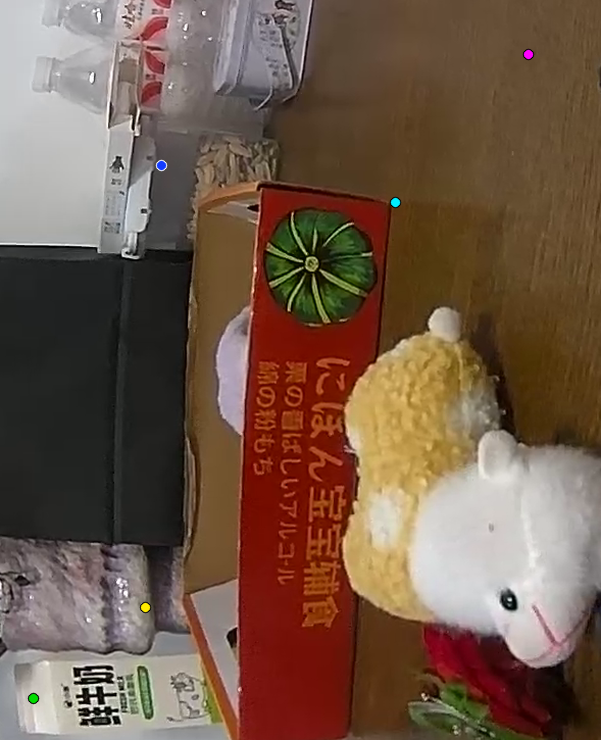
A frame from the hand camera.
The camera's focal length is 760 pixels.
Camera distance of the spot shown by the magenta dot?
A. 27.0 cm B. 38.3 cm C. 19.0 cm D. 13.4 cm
A.
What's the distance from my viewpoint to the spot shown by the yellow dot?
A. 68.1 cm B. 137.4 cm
A.
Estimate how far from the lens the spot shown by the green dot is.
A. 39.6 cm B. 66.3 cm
B.
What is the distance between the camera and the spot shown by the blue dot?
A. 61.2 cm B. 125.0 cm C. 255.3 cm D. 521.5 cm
A.
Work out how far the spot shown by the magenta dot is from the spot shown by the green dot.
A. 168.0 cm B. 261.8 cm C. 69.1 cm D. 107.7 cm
C.
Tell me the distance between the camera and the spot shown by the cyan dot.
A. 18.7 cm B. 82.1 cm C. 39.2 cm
C.
